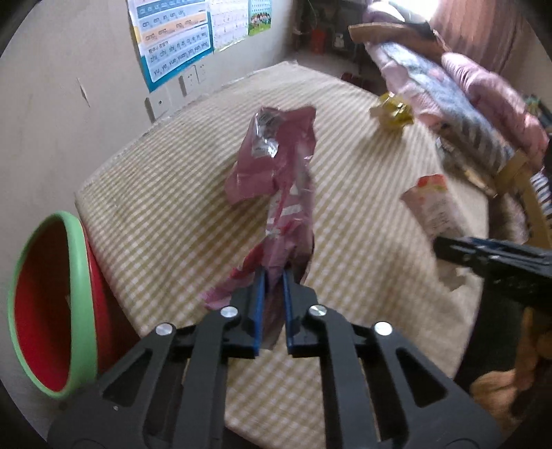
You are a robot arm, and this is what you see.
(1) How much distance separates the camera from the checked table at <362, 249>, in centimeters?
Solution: That's 19.3 cm.
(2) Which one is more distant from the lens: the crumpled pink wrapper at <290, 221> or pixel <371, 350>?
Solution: It's the crumpled pink wrapper at <290, 221>.
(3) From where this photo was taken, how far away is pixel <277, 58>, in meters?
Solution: Looks like 1.411 m.
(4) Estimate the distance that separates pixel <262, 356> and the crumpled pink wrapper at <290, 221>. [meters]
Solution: About 0.111 m.
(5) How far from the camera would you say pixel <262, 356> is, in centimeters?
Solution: The camera is 14.2 cm from pixel <262, 356>.
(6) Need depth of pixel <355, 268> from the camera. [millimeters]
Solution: That's 184 mm.
